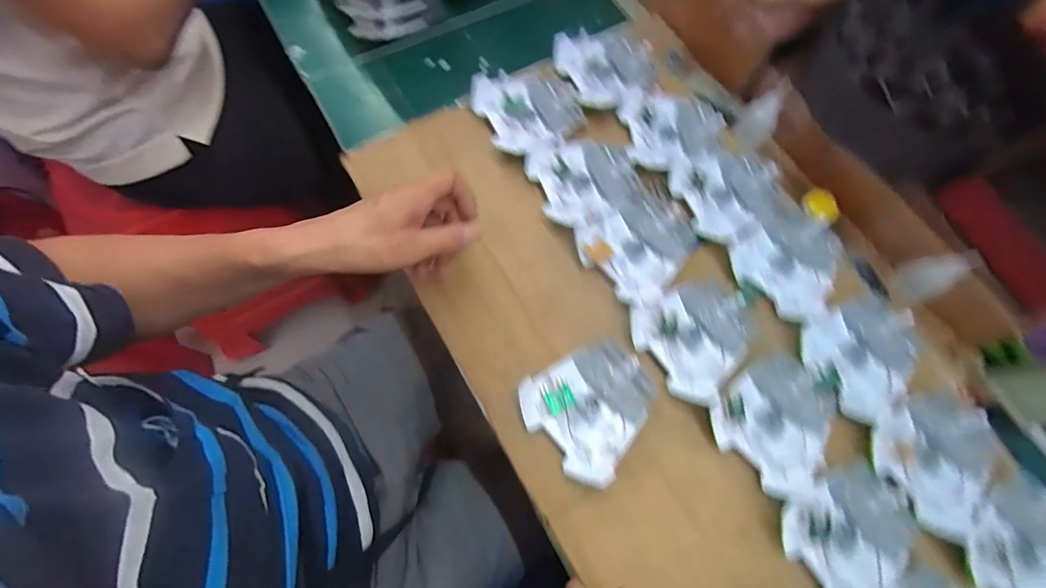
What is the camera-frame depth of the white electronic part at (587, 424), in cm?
39.3
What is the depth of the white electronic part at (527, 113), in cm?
49.1
